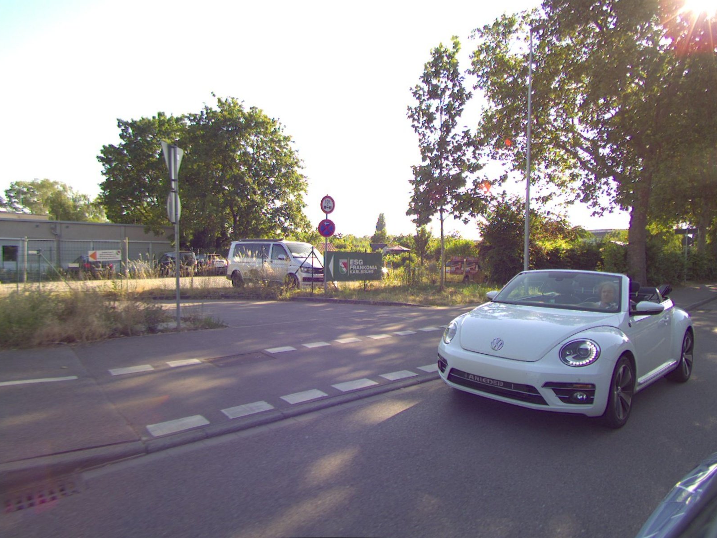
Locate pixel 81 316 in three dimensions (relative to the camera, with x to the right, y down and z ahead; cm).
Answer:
(-441, 73, 685)

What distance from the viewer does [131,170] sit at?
1835 inches

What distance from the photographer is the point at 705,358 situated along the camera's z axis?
726 centimetres

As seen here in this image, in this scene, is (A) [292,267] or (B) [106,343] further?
(A) [292,267]

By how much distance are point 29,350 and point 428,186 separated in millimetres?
13057

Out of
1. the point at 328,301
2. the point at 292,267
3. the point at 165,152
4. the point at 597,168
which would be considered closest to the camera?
the point at 165,152

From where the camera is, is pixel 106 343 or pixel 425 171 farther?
pixel 425 171

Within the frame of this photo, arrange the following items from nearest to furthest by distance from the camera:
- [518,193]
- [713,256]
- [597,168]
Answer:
[597,168], [518,193], [713,256]

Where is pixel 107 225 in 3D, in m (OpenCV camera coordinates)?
(-20.93, -3.49, 35.97)

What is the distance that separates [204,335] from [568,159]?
2442cm

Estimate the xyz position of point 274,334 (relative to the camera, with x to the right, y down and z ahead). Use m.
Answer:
(-1.46, 1.09, 7.69)

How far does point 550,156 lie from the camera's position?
22942 mm

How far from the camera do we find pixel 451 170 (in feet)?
47.6

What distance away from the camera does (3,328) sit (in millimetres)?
6027

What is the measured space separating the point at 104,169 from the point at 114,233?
61.7 ft

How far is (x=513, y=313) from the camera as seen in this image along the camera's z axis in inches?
191

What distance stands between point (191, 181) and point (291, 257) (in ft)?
88.3

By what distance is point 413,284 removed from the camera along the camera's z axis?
58.0 feet

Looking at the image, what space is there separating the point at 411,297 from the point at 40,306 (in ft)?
31.3

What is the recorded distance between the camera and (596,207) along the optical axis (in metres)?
20.4

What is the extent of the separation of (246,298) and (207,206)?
22027 mm

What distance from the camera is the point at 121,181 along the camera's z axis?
4991cm

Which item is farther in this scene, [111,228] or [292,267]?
[111,228]
